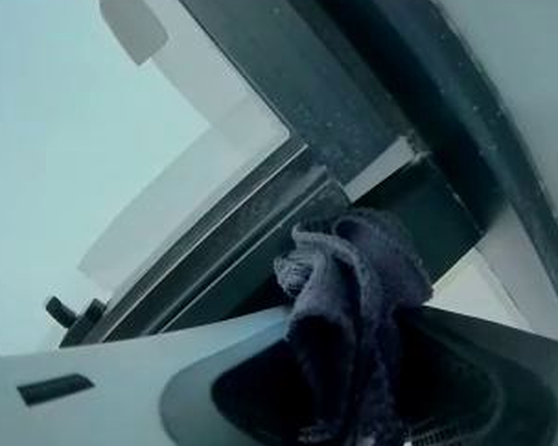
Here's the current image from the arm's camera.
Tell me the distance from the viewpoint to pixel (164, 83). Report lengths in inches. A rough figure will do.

11 in

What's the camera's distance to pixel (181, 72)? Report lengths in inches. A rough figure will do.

10 in

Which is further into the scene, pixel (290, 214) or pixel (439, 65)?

Pixel (290, 214)

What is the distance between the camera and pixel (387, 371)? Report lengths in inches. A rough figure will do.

3 in

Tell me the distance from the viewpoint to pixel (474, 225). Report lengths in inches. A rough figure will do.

5 in

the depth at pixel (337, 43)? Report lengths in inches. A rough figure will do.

3 in

